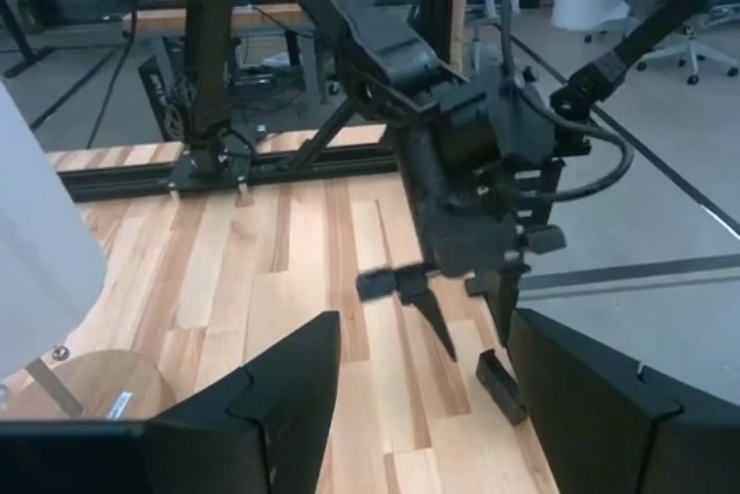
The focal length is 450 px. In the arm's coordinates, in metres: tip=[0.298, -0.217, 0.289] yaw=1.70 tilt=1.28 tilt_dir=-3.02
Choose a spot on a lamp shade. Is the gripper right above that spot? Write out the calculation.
Lamp shade: at (26, 260)
Spot straight below the gripper: below the picture
Error right in the picture ≈ -0.216 m
Error up in the picture ≈ 0.120 m
Picture right, in the arm's axes = (cos(yaw), sin(yaw)) = (cos(1.70), sin(1.70)) = (-0.129, 0.992)
Picture up, in the arm's axes = (-sin(yaw), cos(yaw)) = (-0.992, -0.129)
Move = error right × picture right + error up × picture up = -0.216 × (-0.129, 0.992) + 0.120 × (-0.992, -0.129) = (-0.091, -0.230) m
Goal = tip + move = (0.298, -0.217) + (-0.091, -0.230) = (0.207, -0.447) m
Length of the move = √((-0.091)² + (-0.230)²) = 0.247 m
Lined up (within 0.02 m)? 0.247 ≥ 0.02, so no
